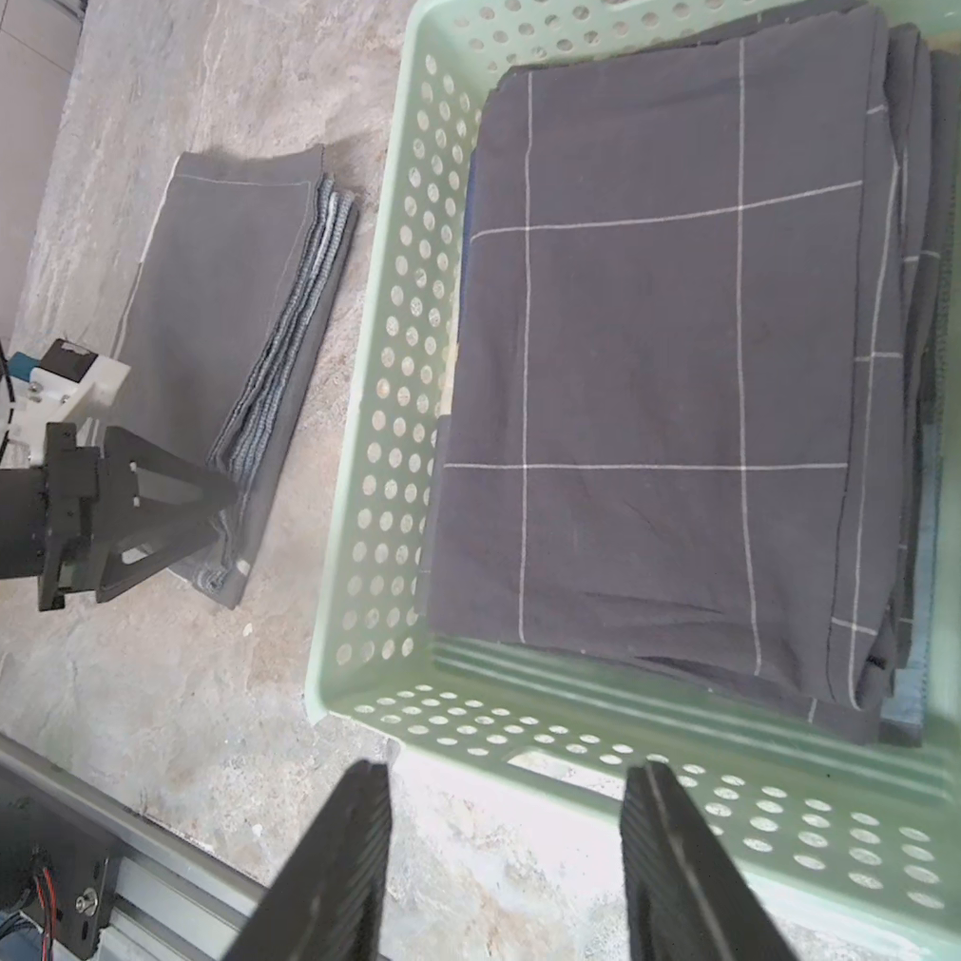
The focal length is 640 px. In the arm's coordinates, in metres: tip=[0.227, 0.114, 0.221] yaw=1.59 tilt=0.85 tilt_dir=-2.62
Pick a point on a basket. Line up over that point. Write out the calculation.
Basket: at (379, 374)
Spot straight below the gripper: (731, 670)
Offset right in the picture ≈ -0.142 m
Offset up in the picture ≈ 0.118 m
Picture right, in the arm's axes = (cos(yaw), sin(yaw)) = (cos(1.59), sin(1.59)) = (-0.019, 1.000)
Picture up, in the arm's axes = (-sin(yaw), cos(yaw)) = (-1.000, -0.019)
Move = offset right × picture right + offset up × picture up = -0.142 × (-0.019, 1.000) + 0.118 × (-1.000, -0.019) = (-0.115, -0.144) m
Goal = tip + move = (0.227, 0.114) + (-0.115, -0.144) = (0.112, -0.030) m
Length of the move = √((-0.115)² + (-0.144)²) = 0.184 m
Lined up to begin with (within 0.02 m)? 0.184 ≥ 0.02, so no
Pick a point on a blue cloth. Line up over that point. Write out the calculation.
Blue cloth: at (913, 700)
Spot straight below the gripper: (731, 670)
Offset right in the picture ≈ 0.058 m
Offset up in the picture ≈ -0.010 m
Picture right, in the arm's axes = (cos(yaw), sin(yaw)) = (cos(1.59), sin(1.59)) = (-0.019, 1.000)
Picture up, in the arm's axes = (-sin(yaw), cos(yaw)) = (-1.000, -0.019)
Move = offset right × picture right + offset up × picture up = 0.058 × (-0.019, 1.000) + (-0.010) × (-1.000, -0.019) = (0.009, 0.058) m
Goal = tip + move = (0.227, 0.114) + (0.009, 0.058) = (0.236, 0.172) m
Length of the move = √(0.009² + 0.058²) = 0.059 m
Lined up to begin with (within 0.02 m)? 0.059 ≥ 0.02, so no
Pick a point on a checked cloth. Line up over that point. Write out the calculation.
Checked cloth: at (665, 333)
Spot straight below the gripper: (731, 670)
Offset right in the picture ≈ -0.015 m
Offset up in the picture ≈ 0.122 m
Picture right, in the arm's axes = (cos(yaw), sin(yaw)) = (cos(1.59), sin(1.59)) = (-0.019, 1.000)
Picture up, in the arm's axes = (-sin(yaw), cos(yaw)) = (-1.000, -0.019)
Move = offset right × picture right + offset up × picture up = -0.015 × (-0.019, 1.000) + 0.122 × (-1.000, -0.019) = (-0.122, -0.017) m
Goal = tip + move = (0.227, 0.114) + (-0.122, -0.017) = (0.105, 0.097) m
Length of the move = √((-0.122)² + (-0.017)²) = 0.123 m
Lined up to begin with (within 0.02 m)? 0.123 ≥ 0.02, so no
